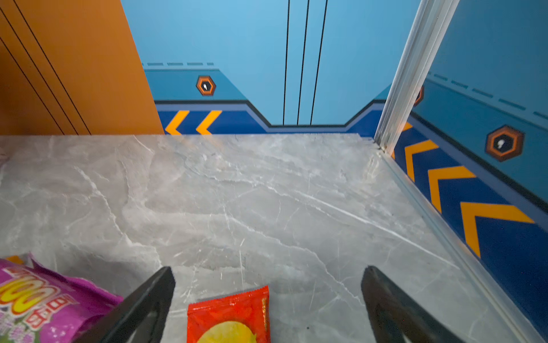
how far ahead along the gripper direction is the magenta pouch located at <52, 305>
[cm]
Roughly 2.9 cm.
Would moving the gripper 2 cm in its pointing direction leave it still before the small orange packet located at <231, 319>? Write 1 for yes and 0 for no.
1
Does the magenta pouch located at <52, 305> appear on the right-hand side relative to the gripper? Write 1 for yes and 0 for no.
0
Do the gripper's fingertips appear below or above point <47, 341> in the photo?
Above.
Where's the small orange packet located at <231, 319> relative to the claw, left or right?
Left.
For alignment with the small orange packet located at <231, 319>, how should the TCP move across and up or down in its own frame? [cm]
3.7 cm to the left and 12.2 cm down.
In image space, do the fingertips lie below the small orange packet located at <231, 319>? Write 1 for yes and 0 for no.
0.
